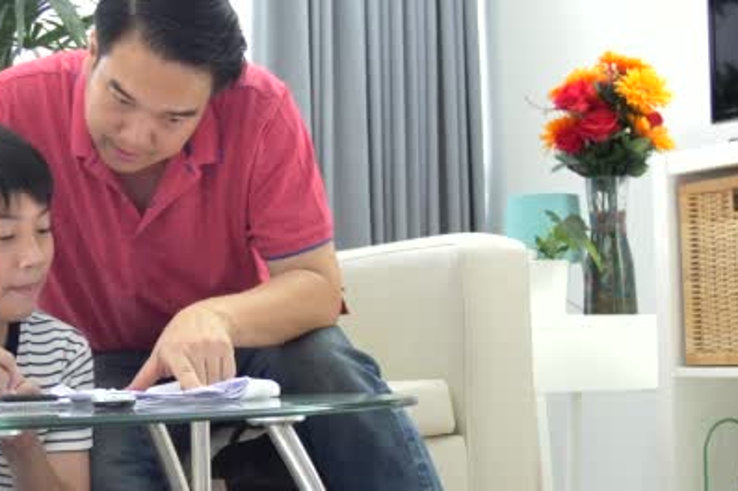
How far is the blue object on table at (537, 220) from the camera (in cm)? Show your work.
Endpoints: (504, 211), (580, 211)
Real size ≈ 18.2 cm
Size in the image = 580 − 504 = 76 px
Focal length ≈ 1350 px
Depth = focal length × real size / size in the image = 1350 × 18.2 / 76 = 323.3 cm
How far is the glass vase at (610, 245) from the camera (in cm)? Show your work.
Endpoints: (610, 177), (610, 315)
Real size ≈ 29.5 cm
Size in the image = 315 − 177 = 138 px
Depth = focal length × real size / size in the image = 1350 × 29.5 / 138 = 288.6 cm
